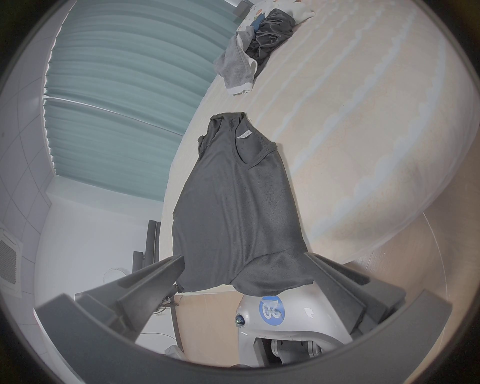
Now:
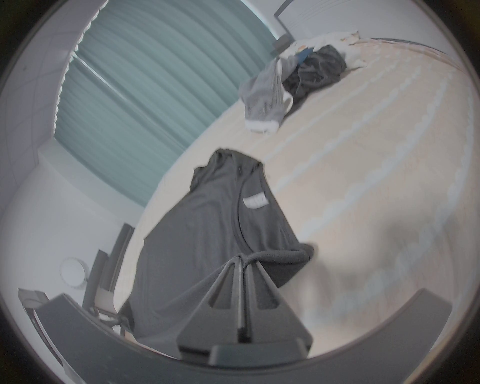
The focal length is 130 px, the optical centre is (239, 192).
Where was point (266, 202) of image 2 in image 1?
[251, 132]
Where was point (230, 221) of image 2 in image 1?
[233, 155]
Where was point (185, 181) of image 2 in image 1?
[193, 154]
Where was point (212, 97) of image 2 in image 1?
[192, 78]
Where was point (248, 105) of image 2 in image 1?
[225, 76]
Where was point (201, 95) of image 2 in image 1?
[181, 80]
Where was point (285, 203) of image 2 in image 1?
[262, 128]
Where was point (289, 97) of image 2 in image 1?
[253, 61]
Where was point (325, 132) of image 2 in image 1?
[281, 77]
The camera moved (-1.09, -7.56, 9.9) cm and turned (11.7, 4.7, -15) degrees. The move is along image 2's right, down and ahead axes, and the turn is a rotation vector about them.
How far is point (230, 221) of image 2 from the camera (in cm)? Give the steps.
In image 1: (233, 155)
Lens distortion: small
Without the rotation = (233, 155) rotated by (-11.7, -4.7, 15) degrees = (229, 180)
Disparity in y = 180 − 221 = -41 px
Pixels from centre = 180 − 192 = -12 px
Depth = (focal length × move down − pixels from centre × move ahead) ÷ disparity = (130 × (-7.56) − (-12) × 9.9) ÷ (-41) = (-982.8 − (-118.8)) ÷ (-41) = -864 ÷ (-41) = 21.1 cm
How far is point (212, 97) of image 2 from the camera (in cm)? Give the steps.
In image 1: (192, 78)
Lens distortion: too large to triangulate
Estimated depth ≈ 122.9 cm
